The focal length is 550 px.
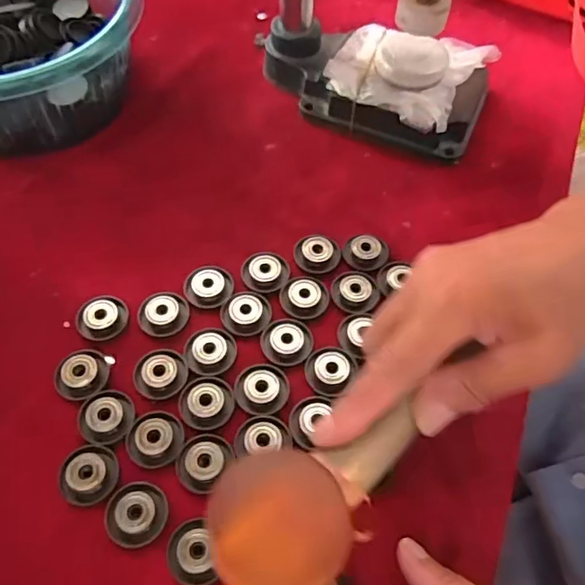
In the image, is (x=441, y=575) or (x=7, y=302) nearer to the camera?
(x=441, y=575)

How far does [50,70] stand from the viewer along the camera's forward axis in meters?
0.375

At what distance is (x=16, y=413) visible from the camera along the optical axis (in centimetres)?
33.2

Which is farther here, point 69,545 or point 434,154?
point 434,154

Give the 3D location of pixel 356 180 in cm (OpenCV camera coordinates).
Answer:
(5.1, -9.0, 44.1)

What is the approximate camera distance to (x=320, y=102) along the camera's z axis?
477mm

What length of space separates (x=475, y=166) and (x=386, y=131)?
0.079 m

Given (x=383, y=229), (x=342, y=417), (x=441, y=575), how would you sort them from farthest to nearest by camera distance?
(x=383, y=229), (x=441, y=575), (x=342, y=417)

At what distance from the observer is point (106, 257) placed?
1.294 feet

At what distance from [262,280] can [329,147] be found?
0.494 ft

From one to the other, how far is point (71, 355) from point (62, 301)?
4.6 cm

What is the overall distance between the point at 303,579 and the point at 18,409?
0.226 meters

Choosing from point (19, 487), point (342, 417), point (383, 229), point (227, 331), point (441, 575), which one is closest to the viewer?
point (342, 417)

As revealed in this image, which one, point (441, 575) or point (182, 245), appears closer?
point (441, 575)

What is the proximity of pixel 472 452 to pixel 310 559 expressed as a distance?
0.530ft

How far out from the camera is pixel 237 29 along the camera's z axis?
54.6cm

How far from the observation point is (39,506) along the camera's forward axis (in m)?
0.305

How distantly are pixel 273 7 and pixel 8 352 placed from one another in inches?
16.86

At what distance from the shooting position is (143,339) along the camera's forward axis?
360 millimetres

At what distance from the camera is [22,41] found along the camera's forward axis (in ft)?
1.498

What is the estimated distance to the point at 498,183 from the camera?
435mm

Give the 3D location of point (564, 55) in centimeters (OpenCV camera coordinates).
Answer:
(26.8, -23.3, 54.0)

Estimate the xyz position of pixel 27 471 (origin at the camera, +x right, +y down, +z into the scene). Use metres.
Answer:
(-0.152, 0.103, 0.314)
